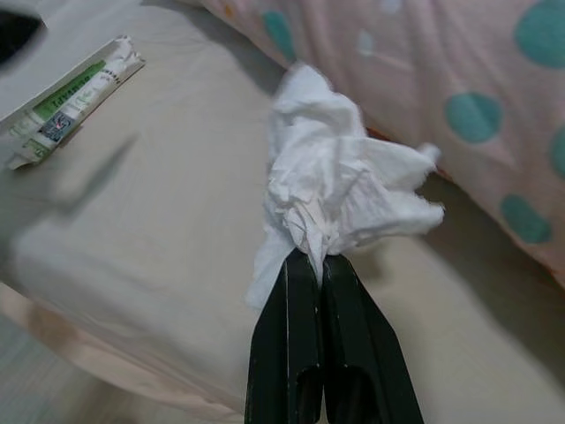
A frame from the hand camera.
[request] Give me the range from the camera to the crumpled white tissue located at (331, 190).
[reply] about 4.0 inches
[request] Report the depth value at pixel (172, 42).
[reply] about 13.6 inches
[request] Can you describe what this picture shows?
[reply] A black gripper holds a crumpled white tissue above a pale sheet, with a tube at the upper left and polka-dotted pink fabric at the upper right.
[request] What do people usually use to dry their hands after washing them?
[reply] A towel
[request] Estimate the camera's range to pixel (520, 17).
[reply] about 3.4 inches
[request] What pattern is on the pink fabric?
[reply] Teal polka dots
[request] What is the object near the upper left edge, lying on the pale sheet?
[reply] It is a white and green squeeze tube.
